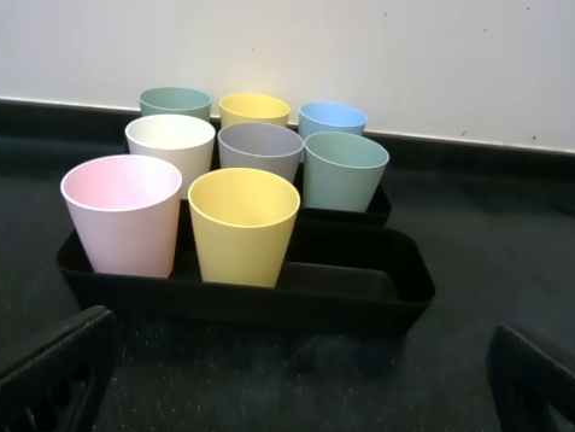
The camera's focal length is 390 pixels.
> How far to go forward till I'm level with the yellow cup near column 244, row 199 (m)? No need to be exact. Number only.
0.20
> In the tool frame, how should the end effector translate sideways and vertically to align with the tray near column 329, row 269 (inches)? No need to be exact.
right: 1, down: 5
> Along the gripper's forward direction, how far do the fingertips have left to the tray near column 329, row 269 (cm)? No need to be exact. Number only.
21
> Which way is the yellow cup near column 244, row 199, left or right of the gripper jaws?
left
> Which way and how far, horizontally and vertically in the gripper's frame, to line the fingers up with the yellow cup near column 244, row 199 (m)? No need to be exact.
left: 0.04, down: 0.04
